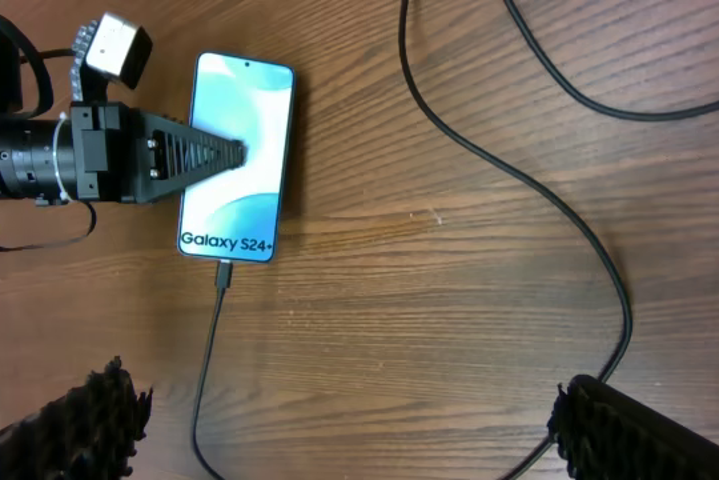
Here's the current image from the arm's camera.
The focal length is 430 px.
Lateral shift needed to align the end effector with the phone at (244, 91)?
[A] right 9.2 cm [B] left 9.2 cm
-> [B] left 9.2 cm
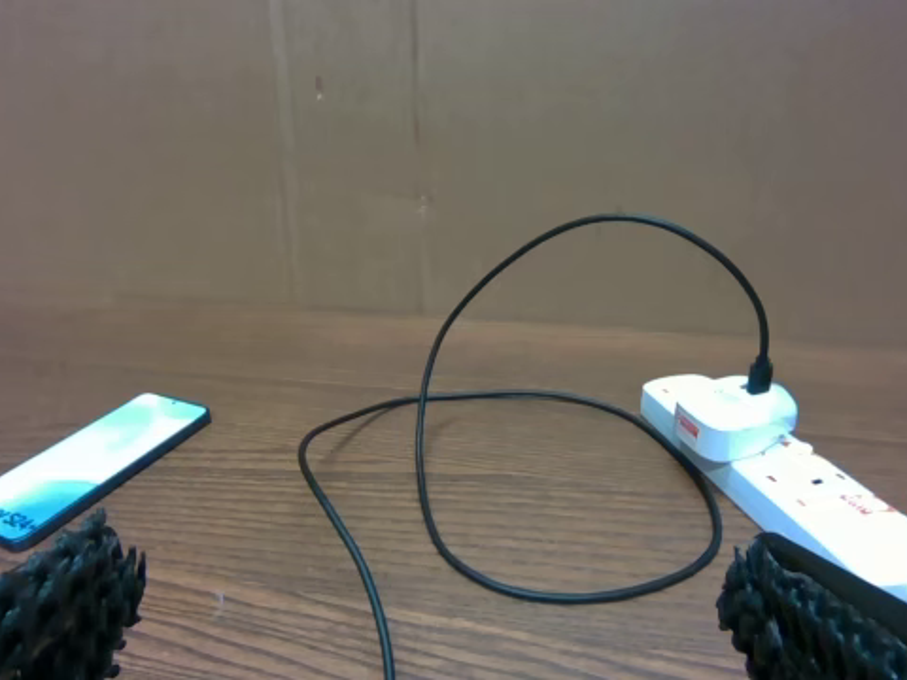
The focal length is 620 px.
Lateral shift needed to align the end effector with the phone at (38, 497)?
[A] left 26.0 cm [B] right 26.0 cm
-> [A] left 26.0 cm
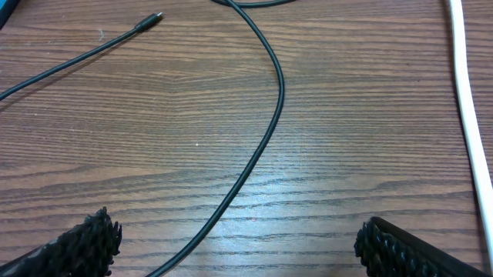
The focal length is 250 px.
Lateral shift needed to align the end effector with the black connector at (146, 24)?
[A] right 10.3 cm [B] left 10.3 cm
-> [B] left 10.3 cm
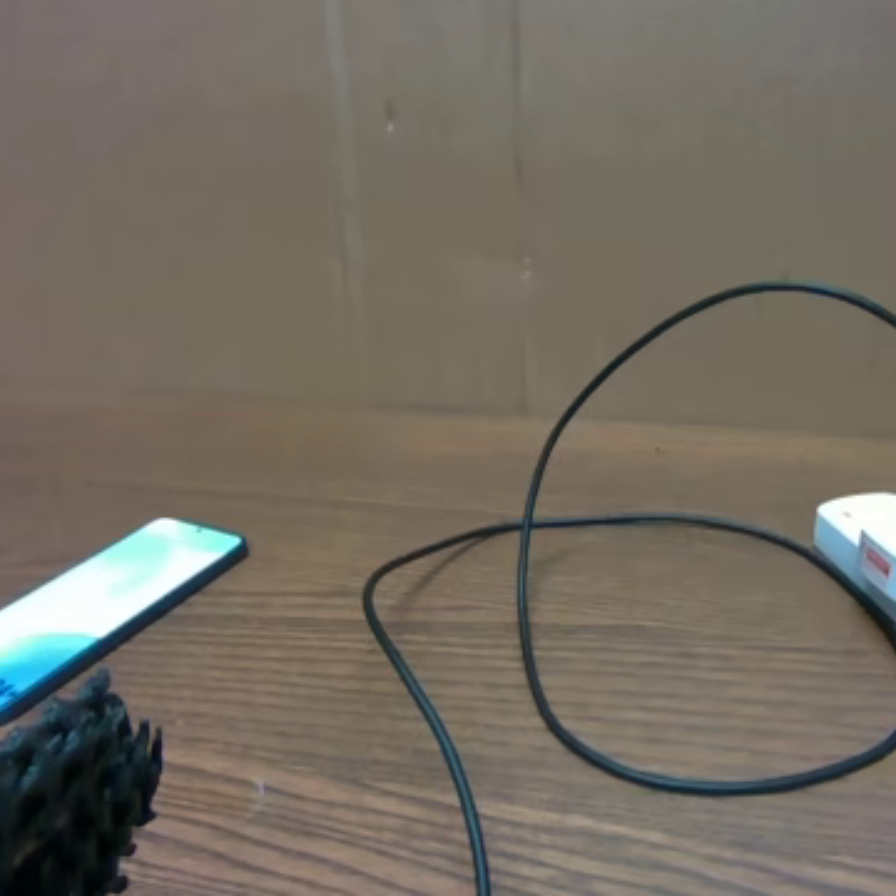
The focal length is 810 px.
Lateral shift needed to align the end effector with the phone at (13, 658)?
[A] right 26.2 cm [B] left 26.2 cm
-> [B] left 26.2 cm
